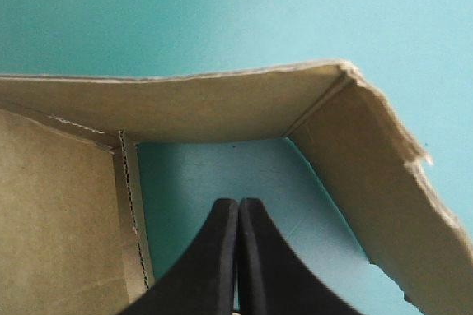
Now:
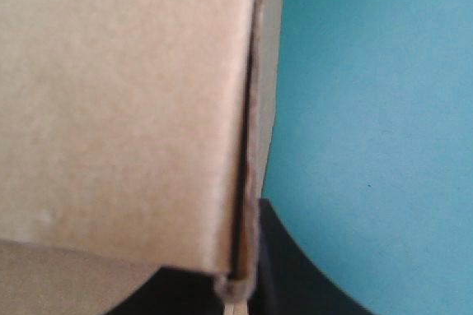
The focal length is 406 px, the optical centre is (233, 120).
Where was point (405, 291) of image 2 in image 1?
hidden
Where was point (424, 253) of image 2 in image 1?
hidden
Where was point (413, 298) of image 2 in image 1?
hidden
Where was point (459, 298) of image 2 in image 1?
hidden
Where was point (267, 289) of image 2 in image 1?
on the gripper
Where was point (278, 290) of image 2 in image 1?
on the gripper
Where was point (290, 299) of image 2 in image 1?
on the gripper
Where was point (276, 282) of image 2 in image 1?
on the gripper
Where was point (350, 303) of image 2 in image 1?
on the gripper
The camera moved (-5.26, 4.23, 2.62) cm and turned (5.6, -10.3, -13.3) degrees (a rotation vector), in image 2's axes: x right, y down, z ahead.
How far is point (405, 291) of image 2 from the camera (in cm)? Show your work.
Same point in image 1: hidden, so can't triangulate
Depth ≈ 22.2 cm
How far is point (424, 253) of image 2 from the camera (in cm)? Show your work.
Same point in image 1: hidden, so can't triangulate
Depth ≈ 22.4 cm
